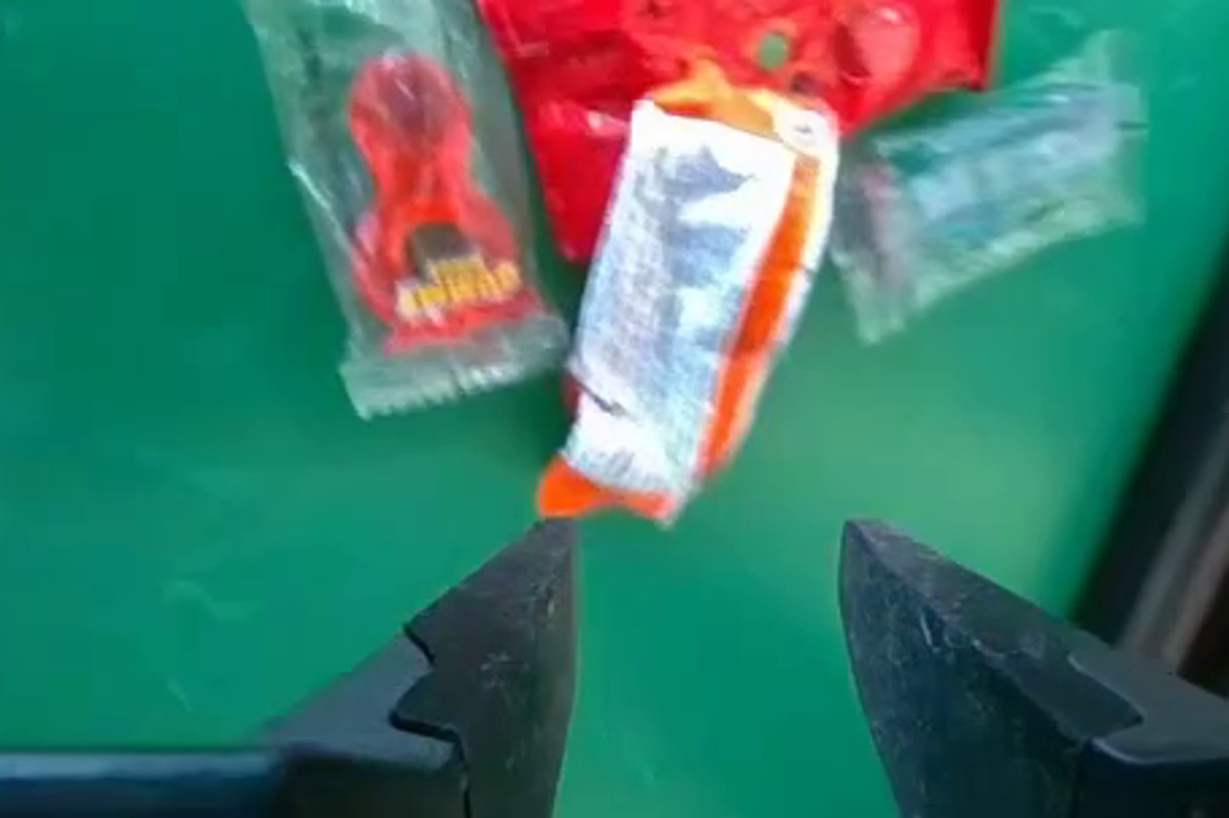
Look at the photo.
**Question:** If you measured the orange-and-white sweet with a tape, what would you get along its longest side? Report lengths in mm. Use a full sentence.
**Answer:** Tip to tip, the orange-and-white sweet measures about 76 mm.

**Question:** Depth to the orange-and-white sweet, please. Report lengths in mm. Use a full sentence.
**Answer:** The camera depth at the orange-and-white sweet is 149 mm.

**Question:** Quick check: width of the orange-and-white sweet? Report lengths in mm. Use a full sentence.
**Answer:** Measured across, the orange-and-white sweet comes to 35 mm.

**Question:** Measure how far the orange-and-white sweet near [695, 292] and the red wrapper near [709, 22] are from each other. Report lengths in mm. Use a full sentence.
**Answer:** The 3D distance between the orange-and-white sweet and the red wrapper comes to 44 mm.

